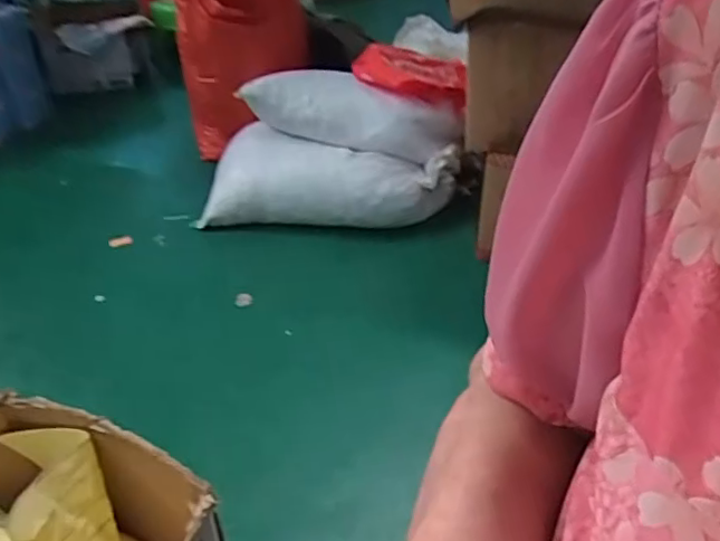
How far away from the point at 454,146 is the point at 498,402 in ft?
4.476

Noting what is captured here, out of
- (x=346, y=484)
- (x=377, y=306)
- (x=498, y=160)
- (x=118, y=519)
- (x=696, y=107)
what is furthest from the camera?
(x=377, y=306)

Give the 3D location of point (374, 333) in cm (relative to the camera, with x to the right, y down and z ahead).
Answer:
(4.1, 17.8, 186.2)

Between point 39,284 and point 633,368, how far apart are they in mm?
1625

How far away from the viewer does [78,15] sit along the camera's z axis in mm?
2221

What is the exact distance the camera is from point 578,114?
23.1 cm

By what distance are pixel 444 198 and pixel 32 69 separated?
1554mm

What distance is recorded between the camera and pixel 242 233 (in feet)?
5.506

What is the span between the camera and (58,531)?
0.756 metres

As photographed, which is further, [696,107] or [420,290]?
[420,290]

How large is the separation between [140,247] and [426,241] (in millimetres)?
727

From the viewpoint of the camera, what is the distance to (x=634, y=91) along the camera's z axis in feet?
0.666

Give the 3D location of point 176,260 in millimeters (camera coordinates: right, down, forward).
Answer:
(-459, -24, 1653)

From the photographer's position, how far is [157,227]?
1672 millimetres

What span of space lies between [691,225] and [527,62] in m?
1.182

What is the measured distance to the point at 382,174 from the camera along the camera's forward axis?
1575mm

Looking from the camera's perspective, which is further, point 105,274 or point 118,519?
point 105,274

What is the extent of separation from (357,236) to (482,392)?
135.6 cm

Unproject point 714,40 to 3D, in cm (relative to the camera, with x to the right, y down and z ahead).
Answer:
(10.0, -6.5, 18.7)

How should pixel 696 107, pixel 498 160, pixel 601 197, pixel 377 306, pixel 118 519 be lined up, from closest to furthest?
pixel 696 107
pixel 601 197
pixel 118 519
pixel 498 160
pixel 377 306

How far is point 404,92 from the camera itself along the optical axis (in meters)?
1.639

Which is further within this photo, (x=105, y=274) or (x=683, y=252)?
(x=105, y=274)

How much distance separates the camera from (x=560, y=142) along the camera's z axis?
24.0 centimetres
